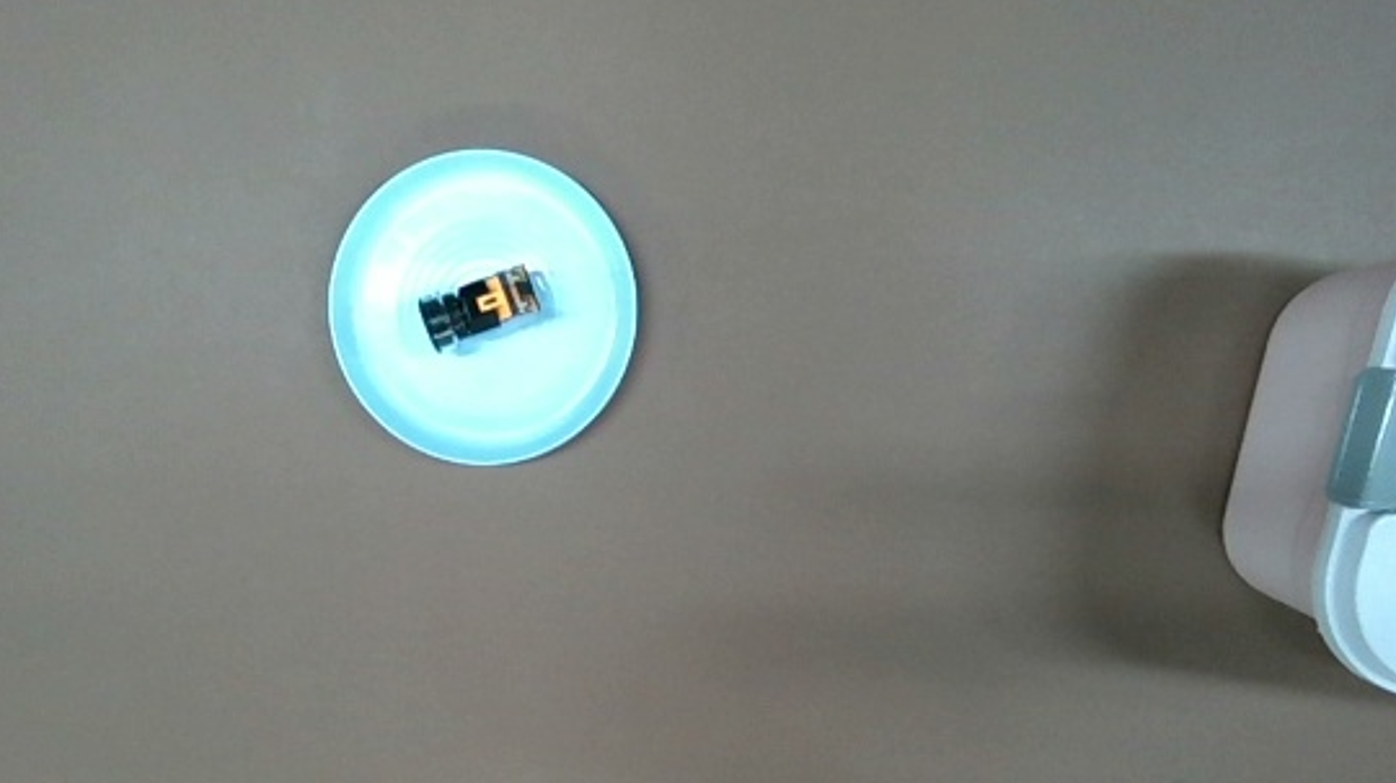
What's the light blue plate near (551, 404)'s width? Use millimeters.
185 millimeters
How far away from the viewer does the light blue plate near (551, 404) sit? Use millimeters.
615 millimeters
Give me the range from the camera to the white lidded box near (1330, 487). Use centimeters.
47.2 centimeters
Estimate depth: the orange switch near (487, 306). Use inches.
22.7 inches
